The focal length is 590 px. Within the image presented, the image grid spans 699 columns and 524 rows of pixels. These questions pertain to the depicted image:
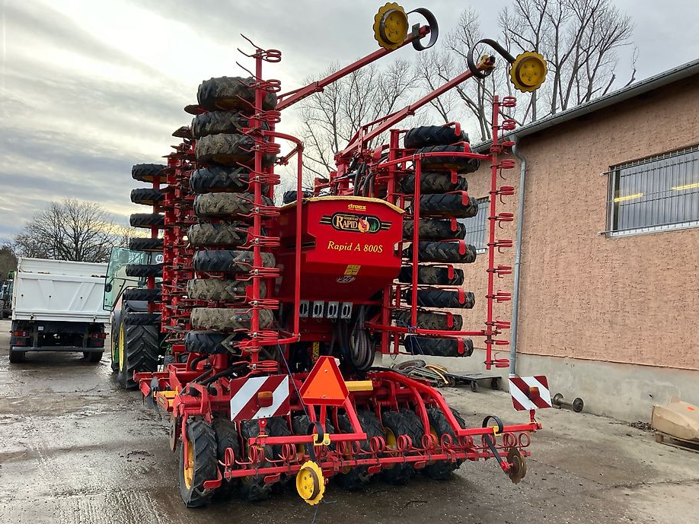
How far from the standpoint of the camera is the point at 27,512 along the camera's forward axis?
4.64 metres

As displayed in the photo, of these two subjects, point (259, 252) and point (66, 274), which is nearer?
point (259, 252)

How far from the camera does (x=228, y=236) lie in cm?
491

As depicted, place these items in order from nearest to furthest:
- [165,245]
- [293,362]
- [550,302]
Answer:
[293,362] < [165,245] < [550,302]

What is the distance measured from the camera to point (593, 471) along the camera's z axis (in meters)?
6.40

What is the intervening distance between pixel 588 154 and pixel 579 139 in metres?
0.39

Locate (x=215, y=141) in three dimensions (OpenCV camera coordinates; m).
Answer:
(-1.10, -0.99, 4.91)

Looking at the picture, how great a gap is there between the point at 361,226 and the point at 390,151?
1.37m

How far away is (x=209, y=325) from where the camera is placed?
483 centimetres

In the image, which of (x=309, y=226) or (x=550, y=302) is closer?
(x=309, y=226)

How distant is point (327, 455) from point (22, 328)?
12367 mm

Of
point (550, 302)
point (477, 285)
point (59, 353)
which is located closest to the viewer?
point (550, 302)

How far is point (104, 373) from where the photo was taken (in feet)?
43.0

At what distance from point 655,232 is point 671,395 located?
7.94 feet

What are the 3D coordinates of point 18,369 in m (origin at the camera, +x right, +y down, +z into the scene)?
(-7.38, 2.41, 13.24)

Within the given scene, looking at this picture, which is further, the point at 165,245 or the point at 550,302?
the point at 550,302

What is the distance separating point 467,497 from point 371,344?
168 cm

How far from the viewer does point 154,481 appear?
18.1 feet

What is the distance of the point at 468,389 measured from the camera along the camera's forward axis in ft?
40.0

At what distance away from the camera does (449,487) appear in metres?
5.58

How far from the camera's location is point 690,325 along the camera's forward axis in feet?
27.3

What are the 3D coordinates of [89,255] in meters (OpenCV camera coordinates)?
(-21.76, -0.51, 49.71)

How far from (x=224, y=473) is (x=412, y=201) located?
3189mm
